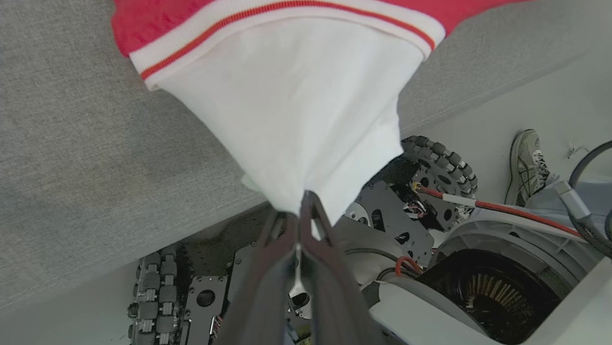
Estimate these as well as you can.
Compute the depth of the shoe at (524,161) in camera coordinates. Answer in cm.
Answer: 108.3 cm
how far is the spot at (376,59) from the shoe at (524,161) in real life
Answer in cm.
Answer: 117.3 cm
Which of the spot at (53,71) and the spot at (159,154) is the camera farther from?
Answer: the spot at (159,154)
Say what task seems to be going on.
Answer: The robot seems to be handling a red and white garment, perhaps to fold or straighten it.
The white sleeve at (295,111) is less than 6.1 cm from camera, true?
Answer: no
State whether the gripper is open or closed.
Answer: Closed on the white fabric
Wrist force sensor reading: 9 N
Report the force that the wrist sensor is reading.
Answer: The wrist force sensor reads 9 N.
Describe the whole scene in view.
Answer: A gripper holds a piece of white fabric that joins red fabric along a band of white and red trim, over a grey surface. Below are parts of a robot base with roller-studded wheels, metal plates and cables. A shoe is visible on the pale floor at the right.
